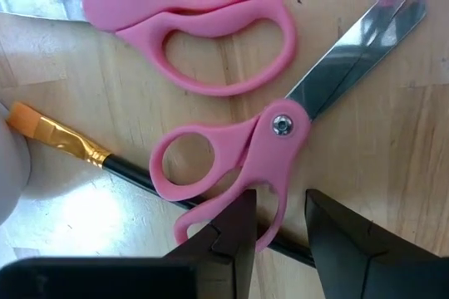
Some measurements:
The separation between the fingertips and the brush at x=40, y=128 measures 11.9 centimeters.
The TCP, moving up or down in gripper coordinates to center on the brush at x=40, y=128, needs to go 2.3 centimeters up.
